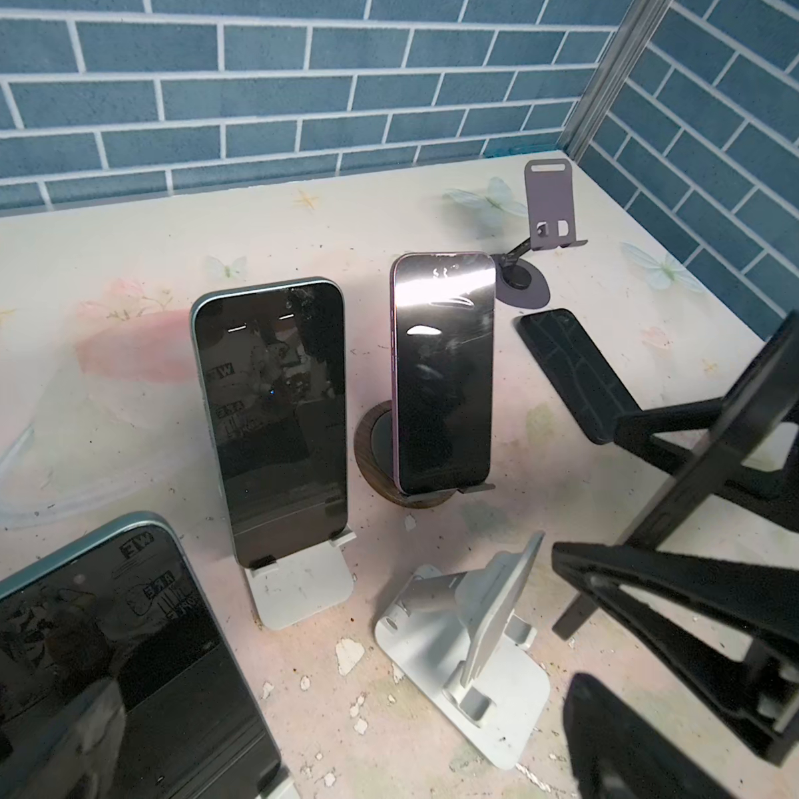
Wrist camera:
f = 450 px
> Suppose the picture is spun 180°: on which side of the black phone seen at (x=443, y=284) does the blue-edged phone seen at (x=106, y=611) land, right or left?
right
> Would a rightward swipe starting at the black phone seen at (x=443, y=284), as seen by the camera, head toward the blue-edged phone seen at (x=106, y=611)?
no
